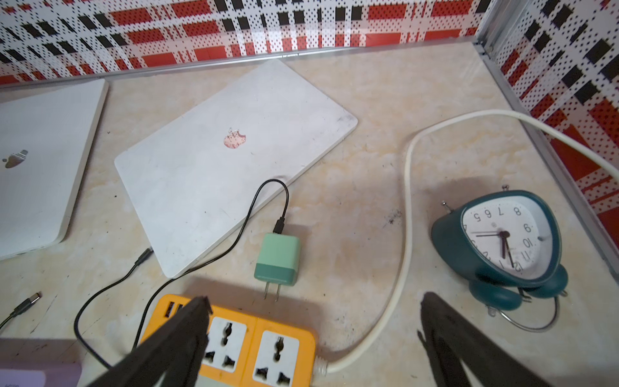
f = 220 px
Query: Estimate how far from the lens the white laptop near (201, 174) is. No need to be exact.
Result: The depth of the white laptop near (201, 174) is 30 centimetres.
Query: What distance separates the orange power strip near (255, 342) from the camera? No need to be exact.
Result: Looking through the camera, the orange power strip near (255, 342) is about 19 centimetres away.
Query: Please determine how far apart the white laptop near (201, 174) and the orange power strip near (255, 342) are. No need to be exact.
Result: The vector from the white laptop near (201, 174) to the orange power strip near (255, 342) has a length of 21 centimetres.
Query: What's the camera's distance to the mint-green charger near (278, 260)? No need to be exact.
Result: The estimated depth of the mint-green charger near (278, 260) from the camera is 23 centimetres.
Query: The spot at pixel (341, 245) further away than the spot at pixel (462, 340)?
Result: Yes
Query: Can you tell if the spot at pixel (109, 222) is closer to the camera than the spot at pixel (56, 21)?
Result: Yes
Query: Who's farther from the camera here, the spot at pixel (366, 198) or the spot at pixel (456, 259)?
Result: When the spot at pixel (366, 198) and the spot at pixel (456, 259) are compared by camera distance, the farther is the spot at pixel (366, 198).
